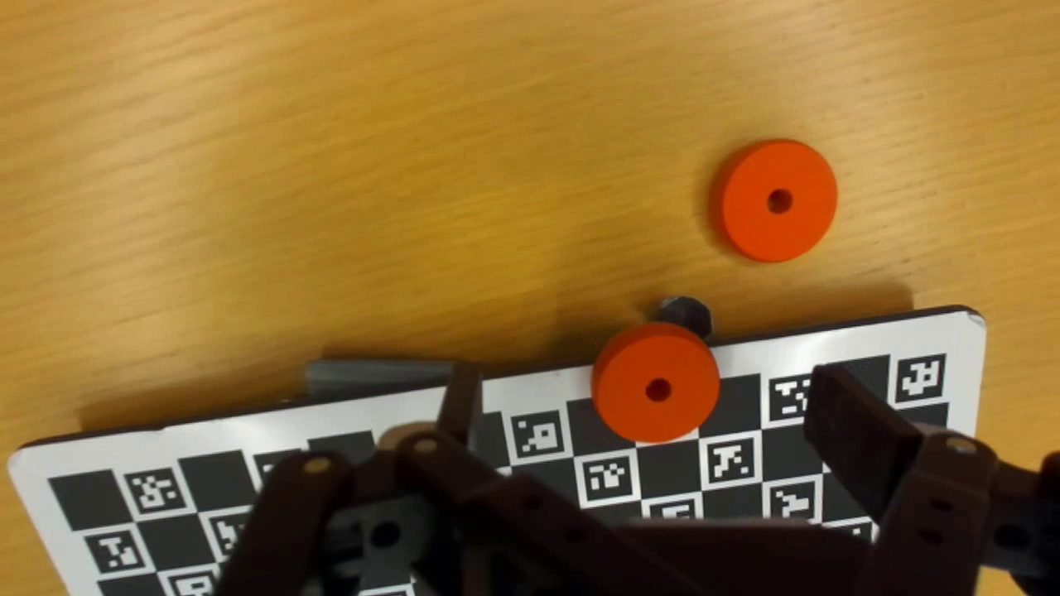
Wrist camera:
Measured from the camera, the dark knob is 190 mm away.
The real-world width of the orange disc is close to 37 mm.
The distance between the lens and the table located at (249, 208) is 187 mm.
